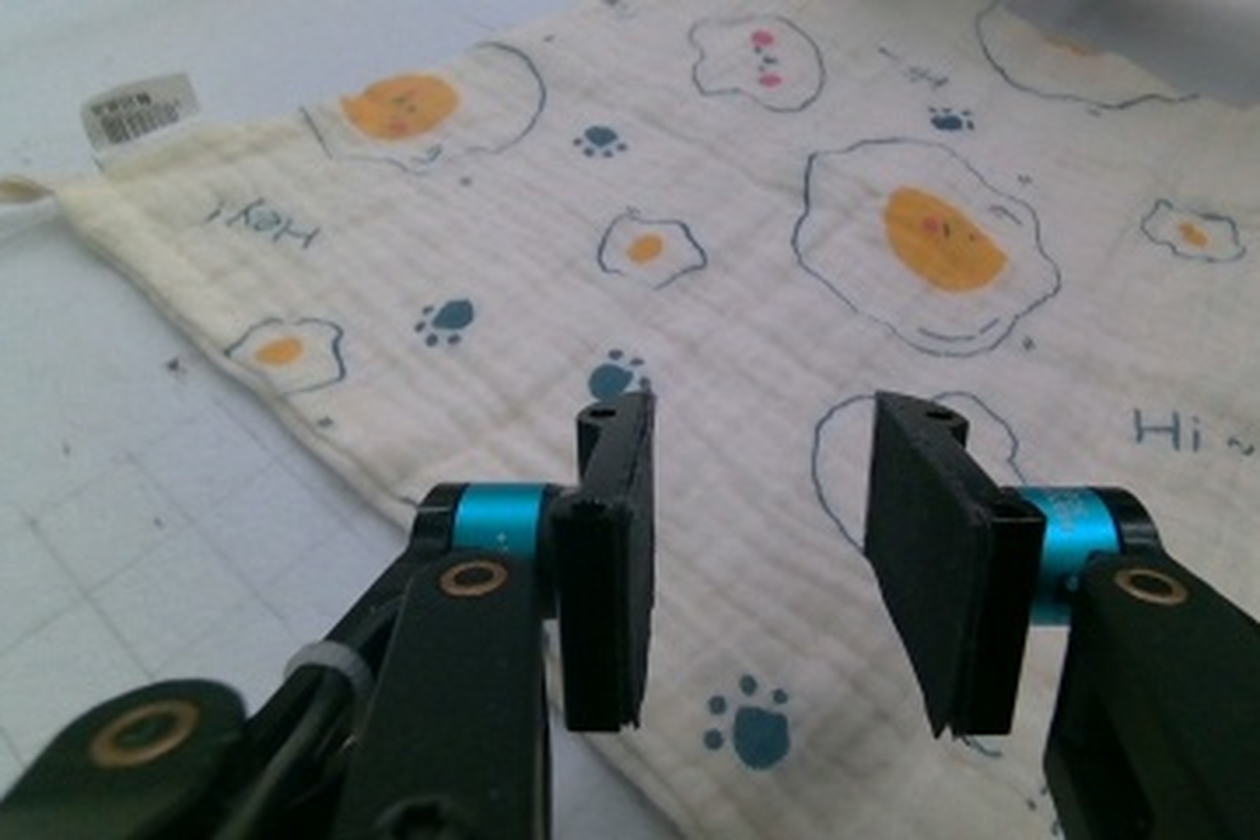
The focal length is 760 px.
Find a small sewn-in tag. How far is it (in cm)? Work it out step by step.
Location: (152, 103)
Opposite edges: (89, 129), (189, 87)
Size in the image = sqrt((189 - 89)**2 + (129 - 87)**2) = 108 px
Physical size ~ 3.2 cm
Distance = focal length * physical size / size in the image = 760 * 3.2 / 108 = 22.5 cm
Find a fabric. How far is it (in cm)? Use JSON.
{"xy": [764, 208], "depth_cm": 21.9}
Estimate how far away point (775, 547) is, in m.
0.149
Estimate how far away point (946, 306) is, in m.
0.195
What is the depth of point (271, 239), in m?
0.203
